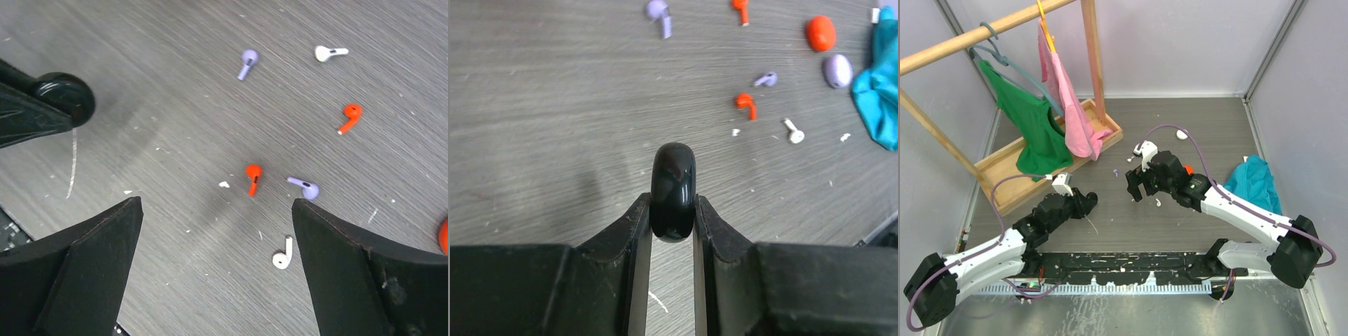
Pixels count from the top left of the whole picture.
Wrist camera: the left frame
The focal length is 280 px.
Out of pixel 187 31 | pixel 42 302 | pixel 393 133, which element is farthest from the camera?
pixel 187 31

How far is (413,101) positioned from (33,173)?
419mm

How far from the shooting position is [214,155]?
294 mm

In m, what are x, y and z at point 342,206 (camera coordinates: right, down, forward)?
(0.124, 0.036, 0.278)

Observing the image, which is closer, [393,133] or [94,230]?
[94,230]

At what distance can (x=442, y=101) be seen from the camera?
27.2cm

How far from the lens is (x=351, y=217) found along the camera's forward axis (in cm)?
27.7

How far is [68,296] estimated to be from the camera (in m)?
0.080

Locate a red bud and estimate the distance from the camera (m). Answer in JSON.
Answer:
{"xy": [350, 115], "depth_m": 0.274}

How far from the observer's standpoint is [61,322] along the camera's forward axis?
0.253ft

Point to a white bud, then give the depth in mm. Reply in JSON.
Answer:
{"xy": [328, 53], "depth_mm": 275}

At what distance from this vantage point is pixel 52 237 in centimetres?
9.3

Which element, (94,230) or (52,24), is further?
(52,24)

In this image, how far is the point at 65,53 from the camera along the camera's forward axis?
0.317 metres

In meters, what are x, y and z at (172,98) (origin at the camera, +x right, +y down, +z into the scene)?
(-0.052, -0.080, 0.301)

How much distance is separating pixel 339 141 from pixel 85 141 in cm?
27.6

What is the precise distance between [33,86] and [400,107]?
1.102 ft

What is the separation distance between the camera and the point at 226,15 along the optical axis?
0.299 m

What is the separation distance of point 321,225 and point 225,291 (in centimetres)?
21.1
